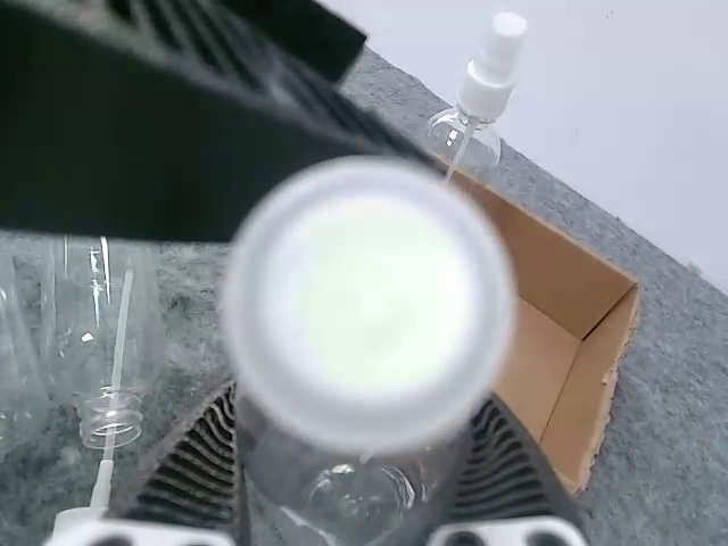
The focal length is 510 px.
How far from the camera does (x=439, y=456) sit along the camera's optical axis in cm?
9.8

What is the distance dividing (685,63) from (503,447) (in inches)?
15.81

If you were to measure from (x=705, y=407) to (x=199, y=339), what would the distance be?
12.17 inches

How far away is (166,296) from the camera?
9.97 inches

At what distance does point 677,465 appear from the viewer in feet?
0.934

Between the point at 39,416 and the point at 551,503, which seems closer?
the point at 551,503

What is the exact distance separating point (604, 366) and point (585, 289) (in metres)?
0.059

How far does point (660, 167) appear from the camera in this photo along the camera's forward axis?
1.384ft

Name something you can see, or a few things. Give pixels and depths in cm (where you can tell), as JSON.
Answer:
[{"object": "spray-topped bottle", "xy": [469, 108], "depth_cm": 24.3}, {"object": "grey desk", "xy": [683, 432], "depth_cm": 30.3}, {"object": "clear bottle", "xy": [364, 300]}, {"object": "uncapped bottle", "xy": [97, 342], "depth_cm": 22.3}, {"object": "cardboard box", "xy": [569, 330], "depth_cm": 32.8}]

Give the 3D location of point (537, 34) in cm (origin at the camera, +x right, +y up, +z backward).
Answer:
(14.1, 20.7, -44.6)

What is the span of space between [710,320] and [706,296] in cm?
3.2

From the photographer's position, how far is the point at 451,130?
257 mm

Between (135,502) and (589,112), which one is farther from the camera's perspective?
(589,112)

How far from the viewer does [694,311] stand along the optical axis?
40.0cm

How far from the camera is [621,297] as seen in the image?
300mm

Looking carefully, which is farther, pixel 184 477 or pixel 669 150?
pixel 669 150

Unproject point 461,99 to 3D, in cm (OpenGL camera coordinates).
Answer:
(4.1, 8.3, -24.6)

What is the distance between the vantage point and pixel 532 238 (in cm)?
31.3
